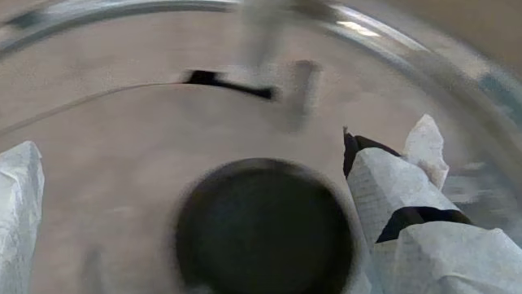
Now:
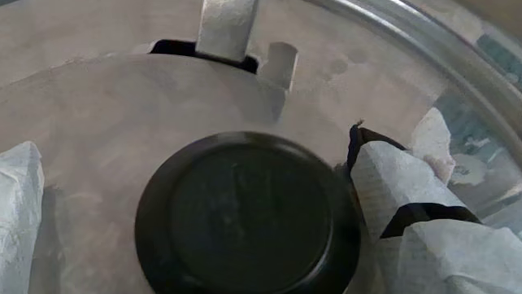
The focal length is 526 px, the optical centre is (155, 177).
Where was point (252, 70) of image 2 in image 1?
[272, 99]
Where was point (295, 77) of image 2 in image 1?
[310, 105]
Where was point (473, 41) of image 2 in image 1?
[474, 76]
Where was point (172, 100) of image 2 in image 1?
[201, 124]
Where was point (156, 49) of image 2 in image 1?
[187, 79]
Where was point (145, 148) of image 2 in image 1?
[176, 166]
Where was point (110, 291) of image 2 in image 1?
[143, 291]
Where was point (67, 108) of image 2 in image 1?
[108, 129]
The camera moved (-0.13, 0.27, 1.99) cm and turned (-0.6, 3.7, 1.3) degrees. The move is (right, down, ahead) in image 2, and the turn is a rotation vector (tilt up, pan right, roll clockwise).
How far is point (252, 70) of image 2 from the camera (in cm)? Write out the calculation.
In image 1: (272, 99)
Lens distortion: small
Without the rotation = (272, 99) rotated by (0.6, -3.7, -1.3) degrees = (235, 92)
Shift in y = 92 - 70 = 22 px
Pixels from centre = 92 - 177 = -85 px
Depth = (focal length * move down - pixels from centre * move ahead) / shift = (526 * 0.27 - (-85) * 1.99) / 22 = (142.02 - (-169.15)) / 22 = 311.17 / 22 = 14.1 cm
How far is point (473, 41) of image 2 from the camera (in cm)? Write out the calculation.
In image 1: (474, 76)
Lens distortion: small
Without the rotation = (474, 76) rotated by (0.6, -3.7, -1.3) degrees = (428, 67)
Shift in x = 428 - 473 = -45 px
Pixels from centre = 428 - 155 = 273 px
Depth = (focal length * move right - pixels from centre * move ahead) / shift = (526 * (-0.13) - 273 * 1.99) / (-45) = (-68.38 - 543.27) / (-45) = -611.65 / (-45) = 13.6 cm
